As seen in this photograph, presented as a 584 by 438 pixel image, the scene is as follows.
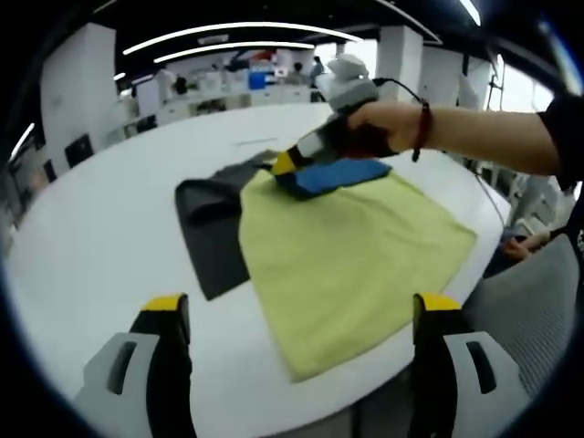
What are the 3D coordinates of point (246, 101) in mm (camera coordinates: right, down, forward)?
(-687, -1484, 2151)

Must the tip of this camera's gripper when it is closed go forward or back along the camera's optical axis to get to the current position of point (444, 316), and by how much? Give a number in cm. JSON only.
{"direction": "back", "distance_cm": 5.8}

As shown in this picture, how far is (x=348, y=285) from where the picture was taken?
19.7cm

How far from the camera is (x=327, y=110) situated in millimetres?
905

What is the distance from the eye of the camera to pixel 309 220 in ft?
0.901

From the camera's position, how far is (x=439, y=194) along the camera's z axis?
0.350 m

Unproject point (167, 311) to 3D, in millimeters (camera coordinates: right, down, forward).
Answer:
(-65, 47, 70)

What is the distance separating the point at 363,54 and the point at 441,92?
2295mm

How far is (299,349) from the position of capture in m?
0.144

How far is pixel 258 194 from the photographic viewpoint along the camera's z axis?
31.5 centimetres

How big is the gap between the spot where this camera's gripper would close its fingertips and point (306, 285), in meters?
0.078

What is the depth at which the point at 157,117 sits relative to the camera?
162.7cm

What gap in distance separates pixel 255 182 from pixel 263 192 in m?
0.036

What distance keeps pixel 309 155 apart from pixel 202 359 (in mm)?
251

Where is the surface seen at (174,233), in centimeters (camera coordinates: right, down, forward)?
(-19.1, 2.6, 25.2)

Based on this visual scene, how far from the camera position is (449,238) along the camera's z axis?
0.814ft

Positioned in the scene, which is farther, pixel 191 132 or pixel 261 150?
pixel 191 132

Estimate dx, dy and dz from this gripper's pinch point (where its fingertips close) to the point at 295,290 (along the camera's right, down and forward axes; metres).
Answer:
(-0.002, 0.028, 0.068)

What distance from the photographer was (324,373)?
12.6cm

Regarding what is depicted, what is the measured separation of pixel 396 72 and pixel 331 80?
4.375 m

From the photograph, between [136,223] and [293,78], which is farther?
[293,78]

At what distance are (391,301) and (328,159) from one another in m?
0.183

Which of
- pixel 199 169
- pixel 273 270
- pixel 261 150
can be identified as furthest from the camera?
pixel 261 150

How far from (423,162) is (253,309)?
57.6 cm

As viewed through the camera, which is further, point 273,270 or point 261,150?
point 261,150

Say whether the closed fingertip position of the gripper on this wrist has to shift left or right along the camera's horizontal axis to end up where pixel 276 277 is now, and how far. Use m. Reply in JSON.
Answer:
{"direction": "left", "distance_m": 0.022}

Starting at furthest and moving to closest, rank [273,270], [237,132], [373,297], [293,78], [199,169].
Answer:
[293,78] > [237,132] > [199,169] > [273,270] > [373,297]
